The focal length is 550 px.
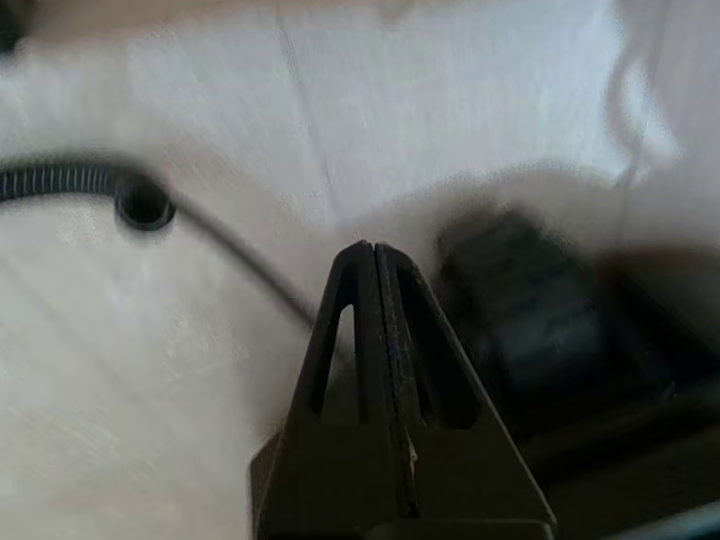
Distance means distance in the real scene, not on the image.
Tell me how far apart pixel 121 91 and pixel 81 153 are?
0.044m

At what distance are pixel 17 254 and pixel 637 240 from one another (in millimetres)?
475

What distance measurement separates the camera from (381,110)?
349 mm

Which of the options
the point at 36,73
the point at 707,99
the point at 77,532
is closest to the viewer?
the point at 36,73

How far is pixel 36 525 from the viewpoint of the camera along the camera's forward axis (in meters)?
0.531

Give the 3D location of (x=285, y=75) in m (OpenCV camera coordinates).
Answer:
(-0.044, -0.113, 0.320)

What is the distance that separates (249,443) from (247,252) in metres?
0.237

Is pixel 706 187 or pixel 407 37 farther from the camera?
pixel 706 187

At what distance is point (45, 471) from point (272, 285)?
0.290m

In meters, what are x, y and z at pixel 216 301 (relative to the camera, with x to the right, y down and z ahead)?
(-0.110, 0.024, 0.409)

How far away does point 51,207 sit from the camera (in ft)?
1.053

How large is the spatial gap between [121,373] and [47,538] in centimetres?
27.7

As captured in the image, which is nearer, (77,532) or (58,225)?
(58,225)

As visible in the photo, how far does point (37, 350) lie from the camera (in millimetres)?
387

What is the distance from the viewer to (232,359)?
0.455 m

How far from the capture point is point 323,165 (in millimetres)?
363

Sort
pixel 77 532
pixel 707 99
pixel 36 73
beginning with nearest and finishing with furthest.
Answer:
pixel 36 73, pixel 707 99, pixel 77 532

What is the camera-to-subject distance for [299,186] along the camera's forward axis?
0.368 m

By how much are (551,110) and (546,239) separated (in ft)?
0.332

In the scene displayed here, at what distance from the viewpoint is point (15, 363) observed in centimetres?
38.8

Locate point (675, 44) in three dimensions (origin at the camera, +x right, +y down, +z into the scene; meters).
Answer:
(0.201, -0.145, 0.367)

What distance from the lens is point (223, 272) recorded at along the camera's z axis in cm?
39.3

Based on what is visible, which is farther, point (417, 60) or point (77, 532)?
point (77, 532)
